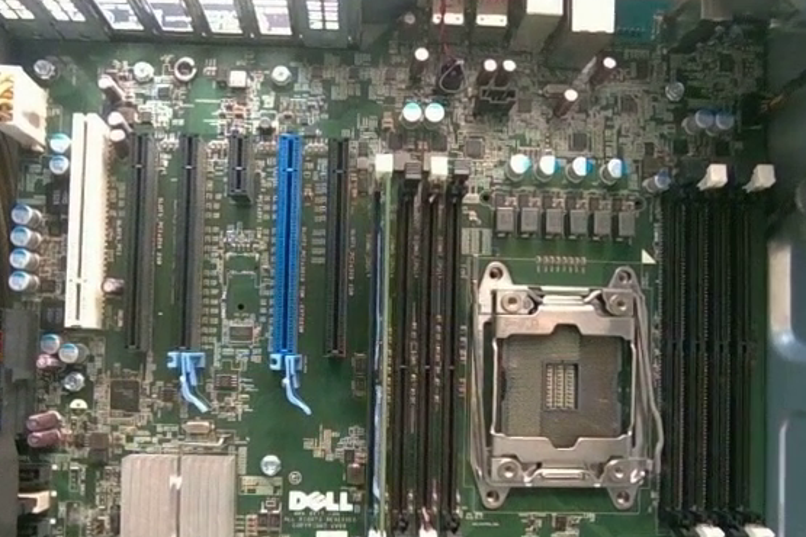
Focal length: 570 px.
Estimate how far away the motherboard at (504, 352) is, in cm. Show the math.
Real size ≈ 30.4 cm
Edges: (41, 356), (762, 351)
Size in the image = √((762 - 41)² + (356 - 351)²) = 721 px
Distance from the camera = focal length · real size / size in the image = 570 · 30.4 / 721 = 24.0 cm
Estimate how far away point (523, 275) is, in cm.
24.6
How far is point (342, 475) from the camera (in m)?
0.242
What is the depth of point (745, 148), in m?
0.250
